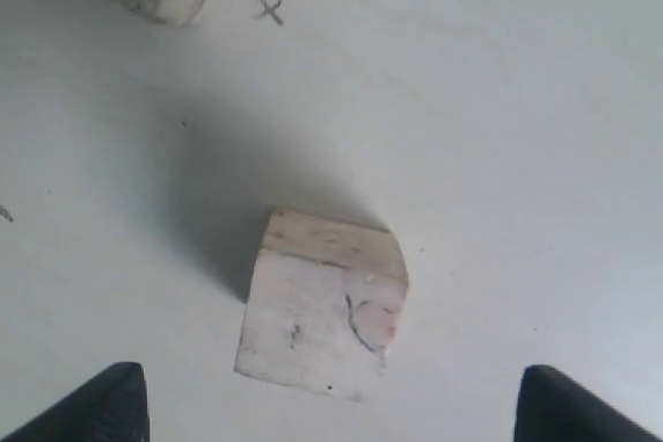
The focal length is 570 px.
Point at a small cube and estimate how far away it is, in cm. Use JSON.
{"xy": [328, 287], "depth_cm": 14.9}
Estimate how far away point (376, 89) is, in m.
0.17
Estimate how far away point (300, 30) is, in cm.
16.6
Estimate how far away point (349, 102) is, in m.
0.17
